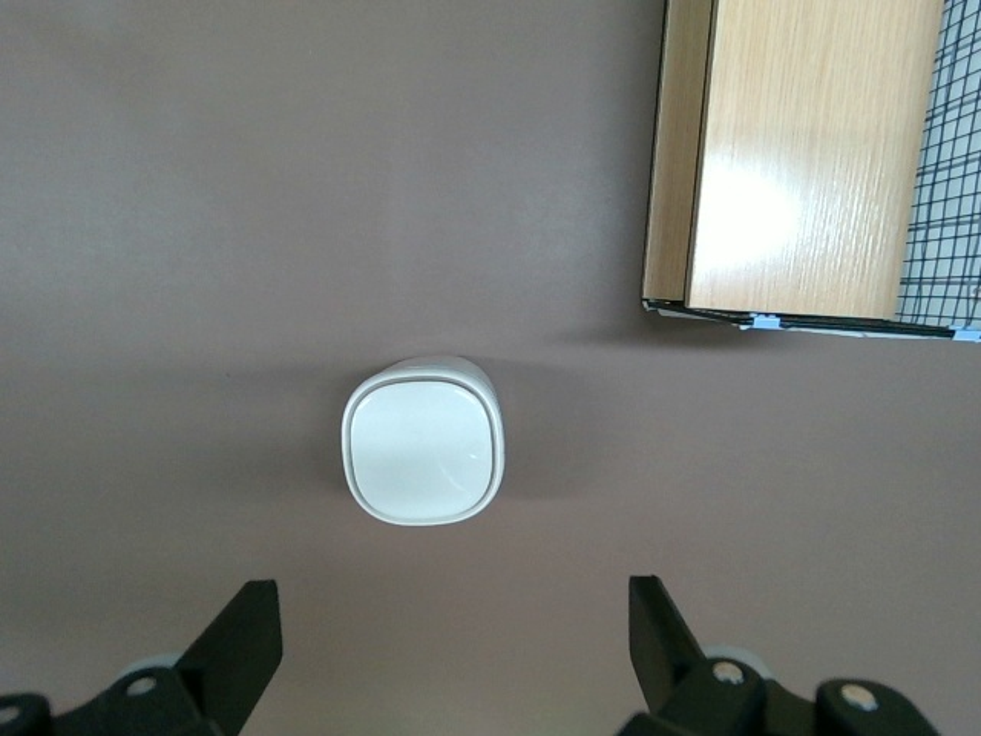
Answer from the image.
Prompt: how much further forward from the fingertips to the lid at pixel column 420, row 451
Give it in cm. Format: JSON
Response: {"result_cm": 32.4}

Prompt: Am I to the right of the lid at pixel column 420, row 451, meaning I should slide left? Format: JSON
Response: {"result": true}

